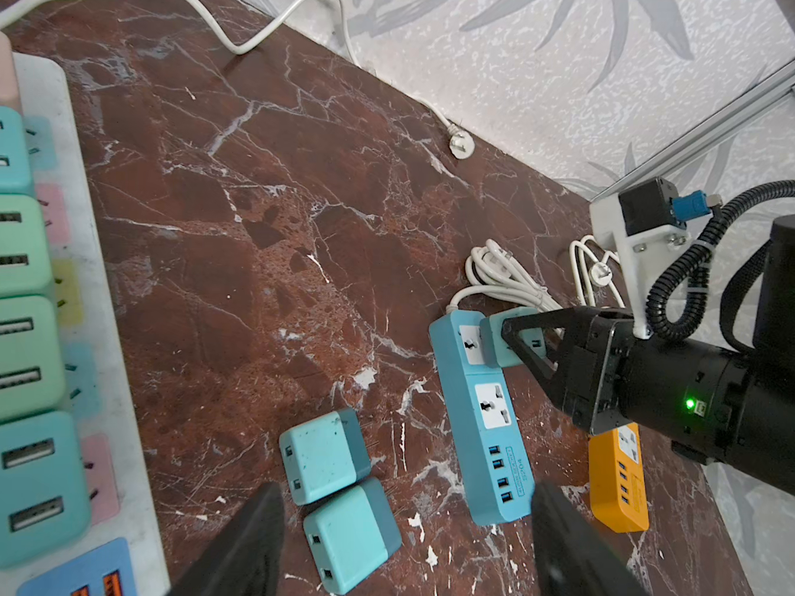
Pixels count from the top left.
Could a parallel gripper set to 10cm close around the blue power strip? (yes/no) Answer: yes
